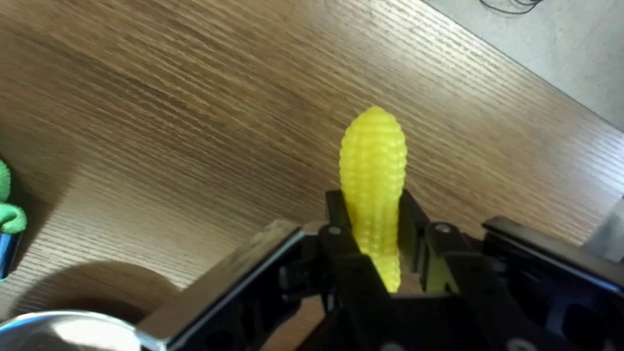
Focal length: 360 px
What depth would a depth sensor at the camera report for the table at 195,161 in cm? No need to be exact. 23 centimeters.
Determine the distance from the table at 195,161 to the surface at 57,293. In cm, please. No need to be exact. 14 centimeters.
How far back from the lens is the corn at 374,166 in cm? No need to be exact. 15 centimeters.
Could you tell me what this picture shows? A black gripper is holding a yellow toy corn cob over a brown wood-grain surface, with a green item and a shiny metallic object partly visible at the left.
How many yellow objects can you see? just one
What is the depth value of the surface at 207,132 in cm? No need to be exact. 23 centimeters.
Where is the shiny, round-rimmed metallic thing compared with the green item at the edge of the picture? The shiny metallic thing is below the green item, near the bottom left corner.
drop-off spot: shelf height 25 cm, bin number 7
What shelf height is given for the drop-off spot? 25 cm
